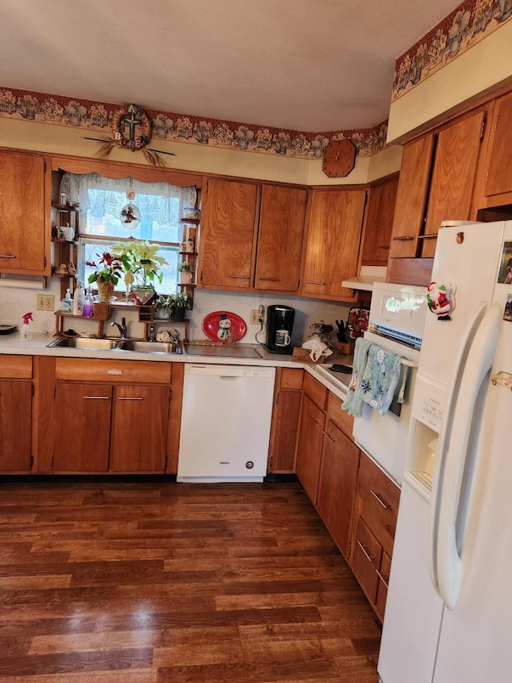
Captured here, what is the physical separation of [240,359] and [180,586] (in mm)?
1372

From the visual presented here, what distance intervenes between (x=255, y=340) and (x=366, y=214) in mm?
1267

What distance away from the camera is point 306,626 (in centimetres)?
189

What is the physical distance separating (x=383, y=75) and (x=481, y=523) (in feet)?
6.88

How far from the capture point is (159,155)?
302 cm

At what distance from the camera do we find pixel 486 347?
1.02 meters

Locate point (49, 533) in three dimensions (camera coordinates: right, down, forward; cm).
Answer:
(-111, 104, 235)

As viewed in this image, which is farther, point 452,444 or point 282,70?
point 282,70

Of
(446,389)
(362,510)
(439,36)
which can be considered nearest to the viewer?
(446,389)

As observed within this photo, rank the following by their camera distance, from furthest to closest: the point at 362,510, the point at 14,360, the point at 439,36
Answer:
the point at 14,360
the point at 362,510
the point at 439,36

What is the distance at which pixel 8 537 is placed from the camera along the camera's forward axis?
2.29 meters

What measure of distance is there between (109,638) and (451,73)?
2.57m

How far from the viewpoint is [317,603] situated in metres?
2.03

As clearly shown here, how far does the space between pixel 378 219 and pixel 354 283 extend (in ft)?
1.78

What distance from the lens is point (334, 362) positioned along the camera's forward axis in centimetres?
307

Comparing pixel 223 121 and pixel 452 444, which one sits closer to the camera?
pixel 452 444

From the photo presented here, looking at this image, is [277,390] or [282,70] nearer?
[282,70]

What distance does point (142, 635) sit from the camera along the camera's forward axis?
1771 millimetres

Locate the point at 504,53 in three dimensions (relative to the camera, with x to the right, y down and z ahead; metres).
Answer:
(0.80, -0.92, 1.41)

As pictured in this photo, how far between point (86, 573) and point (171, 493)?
0.86 meters

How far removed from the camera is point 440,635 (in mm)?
1219

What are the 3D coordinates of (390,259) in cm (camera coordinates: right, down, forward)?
(66, -40, 215)

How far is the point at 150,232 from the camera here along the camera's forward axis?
3274mm
